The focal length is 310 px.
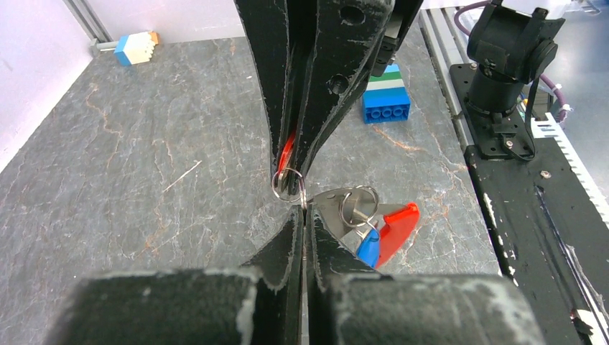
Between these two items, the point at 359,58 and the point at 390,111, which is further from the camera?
the point at 390,111

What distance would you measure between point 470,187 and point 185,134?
41.9cm

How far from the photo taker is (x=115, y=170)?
46.4cm

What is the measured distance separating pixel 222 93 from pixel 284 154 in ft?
1.460

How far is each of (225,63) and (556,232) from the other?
58.1 cm

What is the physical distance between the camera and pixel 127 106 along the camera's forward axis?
0.559 metres

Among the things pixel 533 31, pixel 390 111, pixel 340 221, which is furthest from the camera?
pixel 390 111

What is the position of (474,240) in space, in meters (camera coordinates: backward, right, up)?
(-0.341, 0.182, -0.074)

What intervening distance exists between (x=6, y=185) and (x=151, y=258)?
0.303m

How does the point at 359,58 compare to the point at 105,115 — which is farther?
the point at 105,115

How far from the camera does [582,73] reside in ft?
1.572

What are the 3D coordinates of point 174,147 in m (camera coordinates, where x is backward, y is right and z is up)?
(-0.480, -0.210, 0.040)

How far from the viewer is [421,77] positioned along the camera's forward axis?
1.697ft

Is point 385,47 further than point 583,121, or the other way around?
point 583,121

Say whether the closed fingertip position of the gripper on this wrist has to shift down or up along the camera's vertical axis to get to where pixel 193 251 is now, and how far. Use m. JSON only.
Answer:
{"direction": "down", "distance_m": 0.074}

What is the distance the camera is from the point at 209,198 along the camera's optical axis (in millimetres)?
415

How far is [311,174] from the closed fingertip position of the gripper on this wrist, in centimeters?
27.2

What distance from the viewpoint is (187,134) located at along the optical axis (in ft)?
1.619

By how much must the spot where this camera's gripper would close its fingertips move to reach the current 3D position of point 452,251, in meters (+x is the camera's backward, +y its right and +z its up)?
(-0.187, 0.158, -0.067)

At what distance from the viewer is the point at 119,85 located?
1.970 feet

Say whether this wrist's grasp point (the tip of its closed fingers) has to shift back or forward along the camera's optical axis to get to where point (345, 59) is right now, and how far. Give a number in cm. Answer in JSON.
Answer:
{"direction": "back", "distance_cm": 4.0}

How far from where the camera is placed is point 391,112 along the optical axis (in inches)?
17.68

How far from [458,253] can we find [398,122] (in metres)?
0.207

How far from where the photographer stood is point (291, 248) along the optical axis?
0.093m

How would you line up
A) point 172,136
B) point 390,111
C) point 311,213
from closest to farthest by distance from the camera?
point 311,213 < point 390,111 < point 172,136

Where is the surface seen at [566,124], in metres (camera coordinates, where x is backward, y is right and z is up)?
(-0.423, 0.354, 0.067)

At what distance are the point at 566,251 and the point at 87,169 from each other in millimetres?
633
